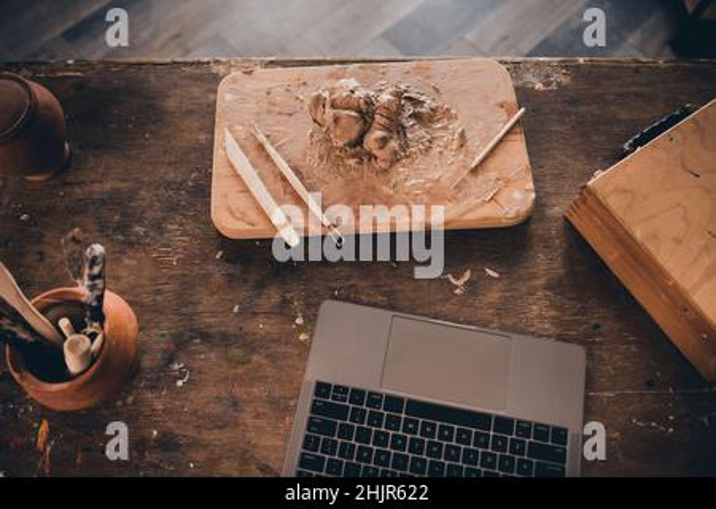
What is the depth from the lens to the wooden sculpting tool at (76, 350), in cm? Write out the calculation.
Edges: (65, 317), (75, 375)
Actual span across the line of sight ≈ 8.2 cm
Span in pixels = sqrt((75 - 65)^2 + (375 - 317)^2) = 59 px
Focal length ≈ 570 px
Depth = focal length * actual span / span in pixels = 570 * 8.2 / 59 = 79.2 cm
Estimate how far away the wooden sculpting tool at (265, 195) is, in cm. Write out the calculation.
Edges: (223, 134), (297, 246)
Actual span across the line of sight ≈ 22.6 cm
Span in pixels = sqrt((297 - 223)^2 + (246 - 134)^2) = 134 px
Depth = focal length * actual span / span in pixels = 570 * 22.6 / 134 = 96.1 cm
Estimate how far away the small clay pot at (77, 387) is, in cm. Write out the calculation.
Edges: (4, 349), (139, 349)
Actual span across the line of sight ≈ 19.5 cm
Span in pixels = 139 - 4 = 135 px
Depth = focal length * actual span / span in pixels = 570 * 19.5 / 135 = 82.3 cm
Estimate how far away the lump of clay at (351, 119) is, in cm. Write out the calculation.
Edges: (308, 111), (403, 111)
Actual span across the line of sight ≈ 15.9 cm
Span in pixels = 403 - 308 = 95 px
Depth = focal length * actual span / span in pixels = 570 * 15.9 / 95 = 95.4 cm
